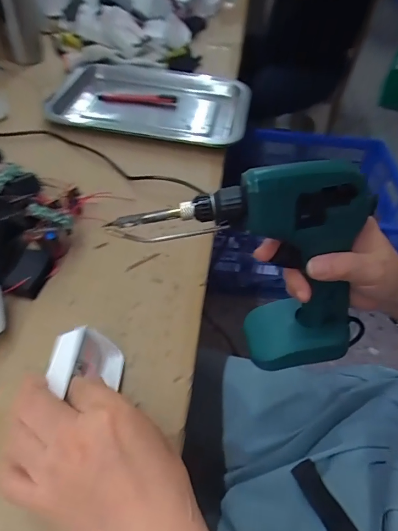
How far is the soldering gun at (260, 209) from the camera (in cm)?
26.9
